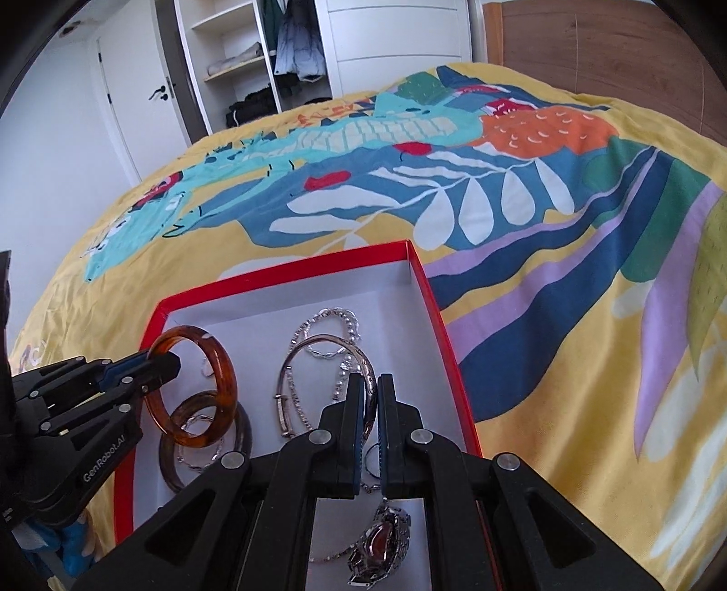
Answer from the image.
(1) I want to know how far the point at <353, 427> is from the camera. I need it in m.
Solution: 0.082 m
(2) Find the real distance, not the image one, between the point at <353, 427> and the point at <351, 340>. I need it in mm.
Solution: 96 mm
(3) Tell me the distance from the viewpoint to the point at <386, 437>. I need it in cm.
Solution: 7.8 cm
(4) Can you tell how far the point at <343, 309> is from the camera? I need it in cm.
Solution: 19.2 cm
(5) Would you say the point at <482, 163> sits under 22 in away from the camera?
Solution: Yes
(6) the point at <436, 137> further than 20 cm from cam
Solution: Yes
